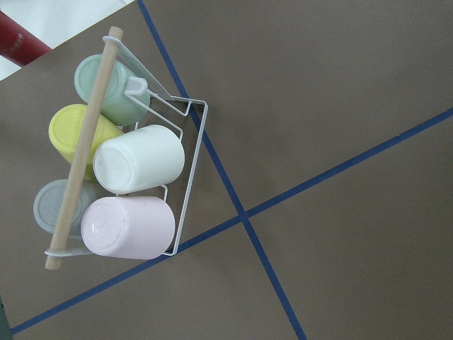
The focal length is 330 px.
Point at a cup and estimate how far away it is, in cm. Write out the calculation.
Pixel: (140, 159)
Edges: (96, 175), (182, 146)
Apparent span = √((182 − 96)² + (175 − 146)²) = 91 px
True span ≈ 10.1 cm
Depth = focal length × true span ÷ apparent span = 330 × 10.1 ÷ 91 = 36.6 cm
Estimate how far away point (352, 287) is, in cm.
42.1
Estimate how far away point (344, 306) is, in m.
0.42
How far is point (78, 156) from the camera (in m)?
0.33
